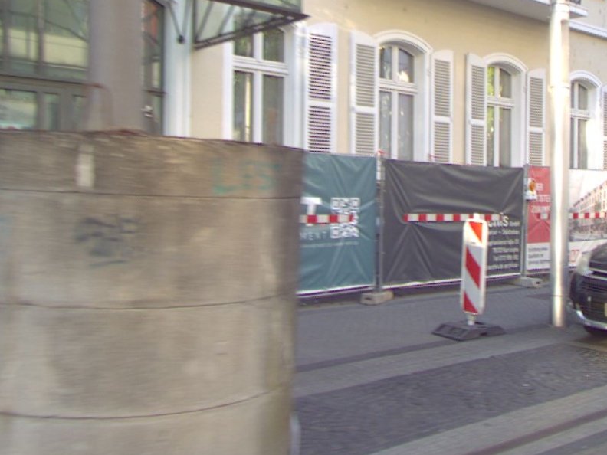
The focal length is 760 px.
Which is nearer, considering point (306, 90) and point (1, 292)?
point (1, 292)

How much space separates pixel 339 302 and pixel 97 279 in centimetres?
683

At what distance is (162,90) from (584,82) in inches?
389

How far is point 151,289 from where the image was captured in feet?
12.1

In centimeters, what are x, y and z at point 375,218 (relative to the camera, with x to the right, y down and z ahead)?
(113, -14, 1167)

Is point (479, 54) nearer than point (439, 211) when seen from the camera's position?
No

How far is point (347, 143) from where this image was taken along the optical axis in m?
11.3

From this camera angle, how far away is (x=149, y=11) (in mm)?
4569

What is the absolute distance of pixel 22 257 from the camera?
362cm

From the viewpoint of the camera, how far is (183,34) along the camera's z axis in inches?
373

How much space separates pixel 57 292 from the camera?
361 cm

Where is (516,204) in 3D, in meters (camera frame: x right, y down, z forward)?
(3.57, -0.39, 12.62)

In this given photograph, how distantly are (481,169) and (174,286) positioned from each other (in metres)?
9.04

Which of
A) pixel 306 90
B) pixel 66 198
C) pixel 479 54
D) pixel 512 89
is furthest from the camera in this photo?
pixel 512 89

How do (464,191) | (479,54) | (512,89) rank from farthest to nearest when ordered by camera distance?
1. (512,89)
2. (479,54)
3. (464,191)

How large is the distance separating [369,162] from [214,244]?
22.8 ft

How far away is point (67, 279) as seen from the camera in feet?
11.9

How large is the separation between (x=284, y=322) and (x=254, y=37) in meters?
4.00

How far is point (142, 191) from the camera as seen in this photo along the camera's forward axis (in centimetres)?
364

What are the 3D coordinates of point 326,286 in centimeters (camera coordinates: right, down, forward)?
(32, 74, 1009)

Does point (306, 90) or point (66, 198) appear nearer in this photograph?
point (66, 198)

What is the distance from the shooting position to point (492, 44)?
13.4 metres

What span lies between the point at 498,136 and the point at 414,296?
4314 mm
